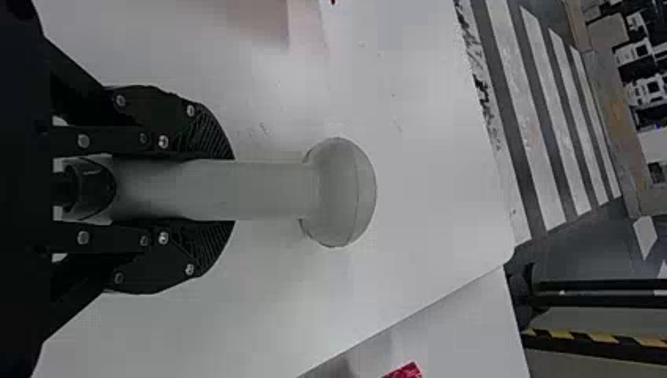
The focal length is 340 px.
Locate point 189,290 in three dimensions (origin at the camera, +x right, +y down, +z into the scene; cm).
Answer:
(-8.7, 6.0, 19.9)

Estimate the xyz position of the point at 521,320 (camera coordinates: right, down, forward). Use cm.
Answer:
(107.7, 78.4, 200.1)

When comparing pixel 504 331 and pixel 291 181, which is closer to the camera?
pixel 291 181

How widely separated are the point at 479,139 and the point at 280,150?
328mm

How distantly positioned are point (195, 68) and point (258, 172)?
85 mm

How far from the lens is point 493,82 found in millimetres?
2593

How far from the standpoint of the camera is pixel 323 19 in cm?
31.8

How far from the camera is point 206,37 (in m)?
0.23

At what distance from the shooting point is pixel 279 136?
10.11 inches

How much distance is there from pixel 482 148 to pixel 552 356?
1.97 meters

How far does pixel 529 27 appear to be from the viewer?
361.5cm

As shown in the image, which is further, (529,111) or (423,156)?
(529,111)

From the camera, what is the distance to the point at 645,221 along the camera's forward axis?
5.82m

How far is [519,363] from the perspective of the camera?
51.2cm

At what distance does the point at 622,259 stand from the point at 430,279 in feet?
16.93

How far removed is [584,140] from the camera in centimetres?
413.1

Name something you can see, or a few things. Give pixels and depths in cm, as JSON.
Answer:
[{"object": "scanner", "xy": [339, 192], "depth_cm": 22.1}]

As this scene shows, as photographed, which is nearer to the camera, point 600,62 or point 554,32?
point 554,32
